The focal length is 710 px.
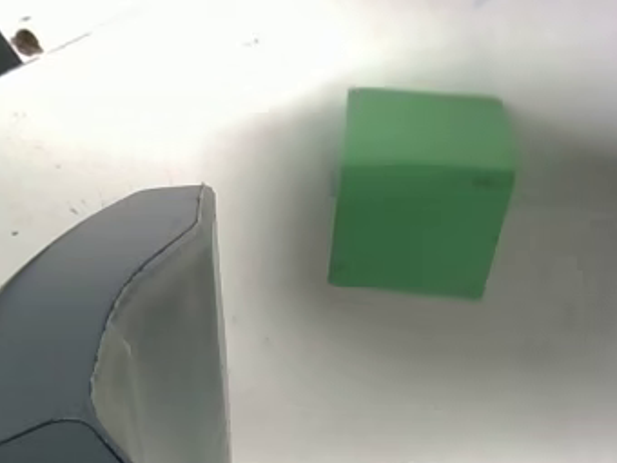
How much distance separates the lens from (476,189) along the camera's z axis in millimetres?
172

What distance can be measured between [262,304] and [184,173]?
5.8 centimetres

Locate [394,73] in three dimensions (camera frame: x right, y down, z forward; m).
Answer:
(0.023, -0.043, 0.199)

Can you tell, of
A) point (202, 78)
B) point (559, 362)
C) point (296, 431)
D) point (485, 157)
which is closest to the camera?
point (485, 157)

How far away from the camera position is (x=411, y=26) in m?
0.19

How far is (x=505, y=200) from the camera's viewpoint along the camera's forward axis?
0.17 meters

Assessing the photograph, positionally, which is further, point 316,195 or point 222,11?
point 316,195

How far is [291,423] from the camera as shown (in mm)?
288

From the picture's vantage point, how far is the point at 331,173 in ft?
0.72

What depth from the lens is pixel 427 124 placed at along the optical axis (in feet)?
0.61

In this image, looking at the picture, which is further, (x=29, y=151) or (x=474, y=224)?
(x=29, y=151)

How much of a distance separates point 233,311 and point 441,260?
9.7cm

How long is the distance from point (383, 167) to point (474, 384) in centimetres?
12.4

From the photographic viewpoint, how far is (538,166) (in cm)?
21.2

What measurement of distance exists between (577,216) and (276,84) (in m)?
0.10

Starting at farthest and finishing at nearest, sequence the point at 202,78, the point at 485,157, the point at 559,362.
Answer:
the point at 559,362 → the point at 202,78 → the point at 485,157

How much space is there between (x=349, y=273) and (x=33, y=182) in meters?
0.12

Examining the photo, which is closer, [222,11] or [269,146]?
[222,11]

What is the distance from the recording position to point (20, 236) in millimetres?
245

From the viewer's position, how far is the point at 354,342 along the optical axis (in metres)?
0.26

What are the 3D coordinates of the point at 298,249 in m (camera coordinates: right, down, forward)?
(-0.004, 0.006, 0.237)

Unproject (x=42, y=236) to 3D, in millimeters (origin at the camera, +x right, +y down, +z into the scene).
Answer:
(-95, 2, 244)

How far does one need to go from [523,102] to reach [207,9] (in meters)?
0.09
